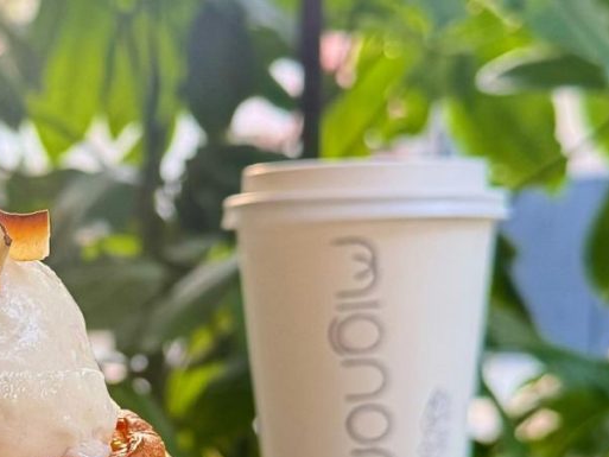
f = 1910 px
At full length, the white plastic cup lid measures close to 0.077 m.
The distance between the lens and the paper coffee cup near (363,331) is 0.565 m.
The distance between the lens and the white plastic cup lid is 0.562 m.
